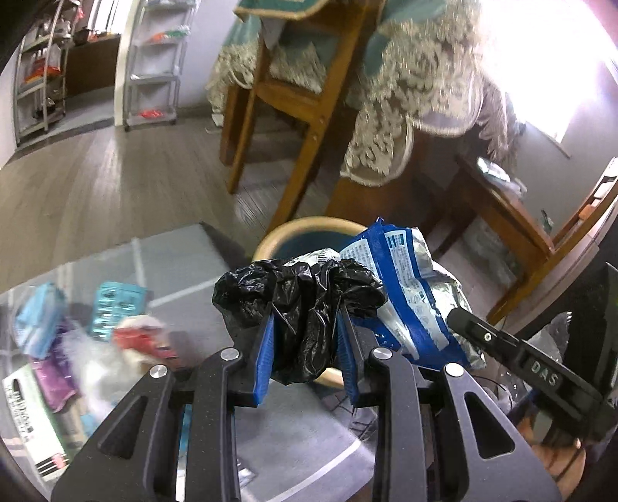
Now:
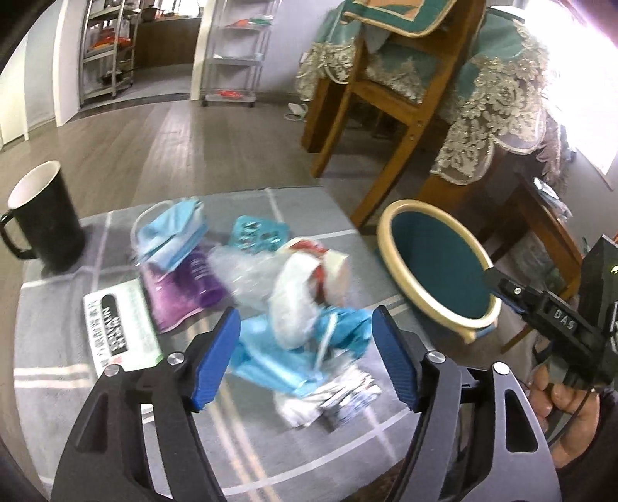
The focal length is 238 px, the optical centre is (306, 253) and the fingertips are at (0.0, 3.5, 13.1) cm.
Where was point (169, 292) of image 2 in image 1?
[48, 376]
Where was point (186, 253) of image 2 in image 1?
[51, 339]
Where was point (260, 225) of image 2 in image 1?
[119, 292]
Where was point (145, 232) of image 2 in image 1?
[18, 323]
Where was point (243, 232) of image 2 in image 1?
[102, 303]
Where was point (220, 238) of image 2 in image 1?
[84, 311]
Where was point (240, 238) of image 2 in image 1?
[99, 310]
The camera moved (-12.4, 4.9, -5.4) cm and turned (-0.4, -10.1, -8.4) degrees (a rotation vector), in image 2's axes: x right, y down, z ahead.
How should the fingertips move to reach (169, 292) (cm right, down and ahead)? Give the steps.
In image 1: (48, 376)
Lens distortion: too large to triangulate
Depth by eye: about 19.9 cm
Right of the camera: about -13.1 cm
Down from the camera: about 3.8 cm
Offset = (right, down, depth) - fingertips = (-13.1, 3.8, 19.9) - (0.0, 3.5, 13.1) = (-13.1, 0.3, 6.8) cm
Would the fingertips close on that exact spot? no
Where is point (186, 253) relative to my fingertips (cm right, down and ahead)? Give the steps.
In image 1: (51, 339)
Lens distortion: too large to triangulate
Depth by eye: about 20.9 cm
Right of the camera: about -11.6 cm
Down from the camera: about 0.1 cm
Offset = (right, down, depth) - fingertips = (-11.6, 0.1, 20.9) - (0.0, 3.5, 13.1) = (-11.6, -3.4, 7.8) cm
Would the fingertips close on that exact spot? no
